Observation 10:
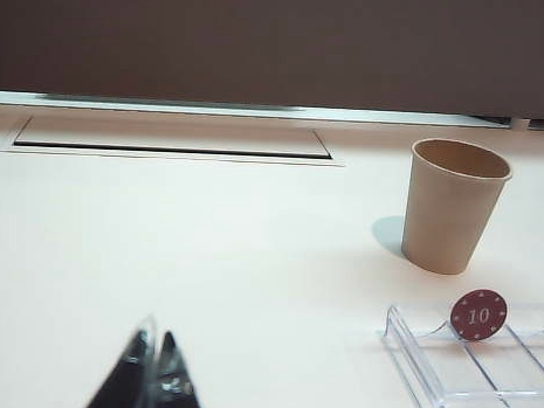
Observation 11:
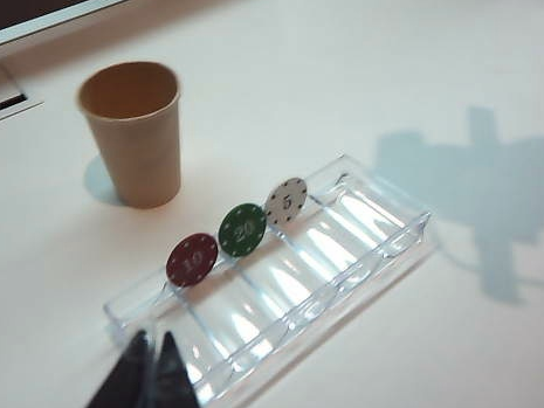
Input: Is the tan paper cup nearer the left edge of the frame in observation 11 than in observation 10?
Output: Yes.
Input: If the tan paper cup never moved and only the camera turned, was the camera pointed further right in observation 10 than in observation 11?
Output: No.
